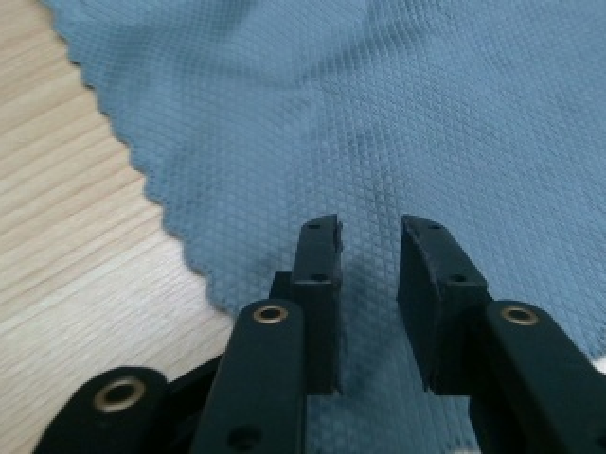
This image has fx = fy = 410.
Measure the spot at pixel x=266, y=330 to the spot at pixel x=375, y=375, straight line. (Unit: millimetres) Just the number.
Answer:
51
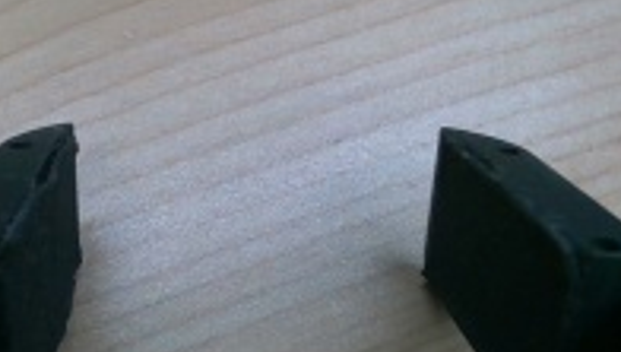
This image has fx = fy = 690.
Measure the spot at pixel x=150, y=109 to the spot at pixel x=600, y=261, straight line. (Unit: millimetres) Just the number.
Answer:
77
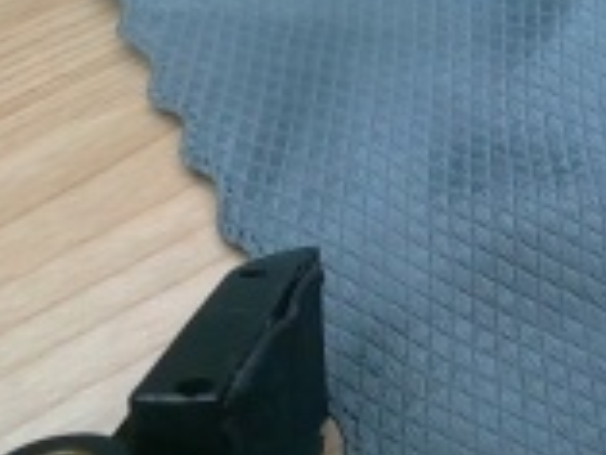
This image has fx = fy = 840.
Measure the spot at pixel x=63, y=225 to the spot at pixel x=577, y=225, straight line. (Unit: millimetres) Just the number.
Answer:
74
